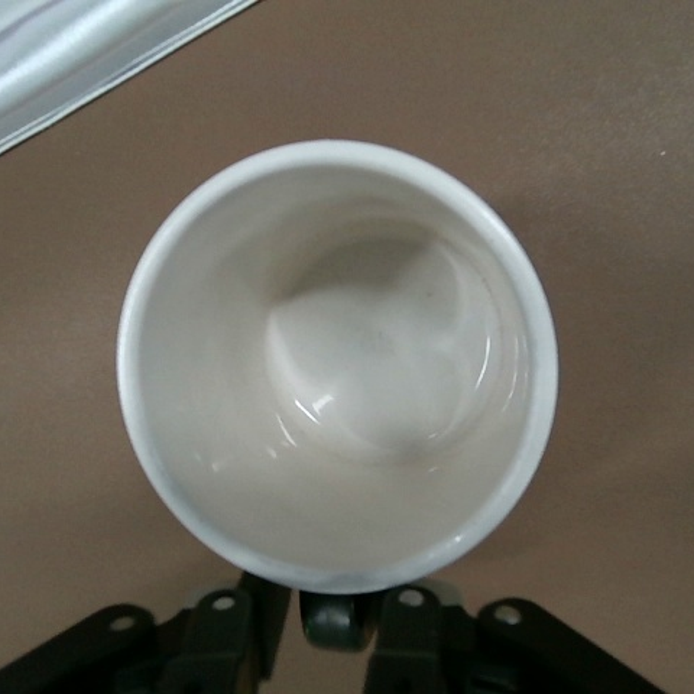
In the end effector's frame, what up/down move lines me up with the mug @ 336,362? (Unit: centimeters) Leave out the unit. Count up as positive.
5.1

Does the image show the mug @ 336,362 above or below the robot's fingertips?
above

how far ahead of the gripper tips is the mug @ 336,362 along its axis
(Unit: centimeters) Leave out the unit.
4.3

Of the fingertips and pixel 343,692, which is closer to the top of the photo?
the fingertips

